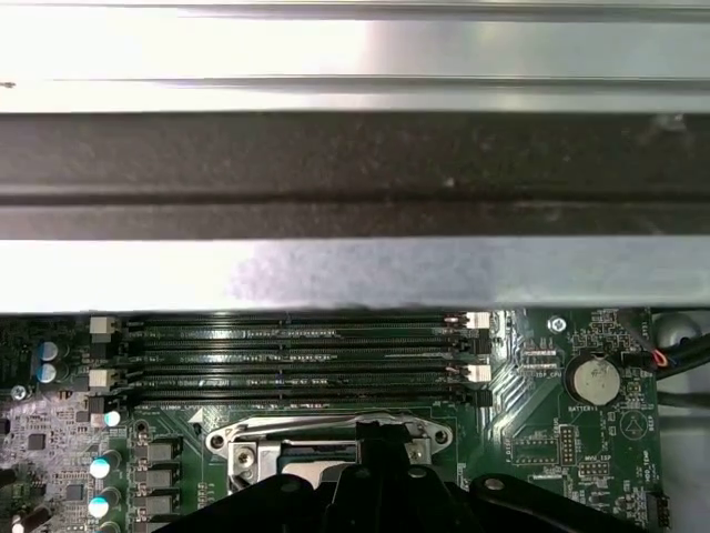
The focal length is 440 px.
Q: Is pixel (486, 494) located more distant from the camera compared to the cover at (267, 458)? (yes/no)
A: no
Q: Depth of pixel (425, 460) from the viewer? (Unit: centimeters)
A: 18.0 centimeters
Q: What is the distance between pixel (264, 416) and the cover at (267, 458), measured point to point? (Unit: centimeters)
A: 1.6 centimeters
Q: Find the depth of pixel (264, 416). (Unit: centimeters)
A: 18.4 centimeters
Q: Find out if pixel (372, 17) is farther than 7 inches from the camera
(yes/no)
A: yes
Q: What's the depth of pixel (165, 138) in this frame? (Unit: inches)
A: 1.6 inches
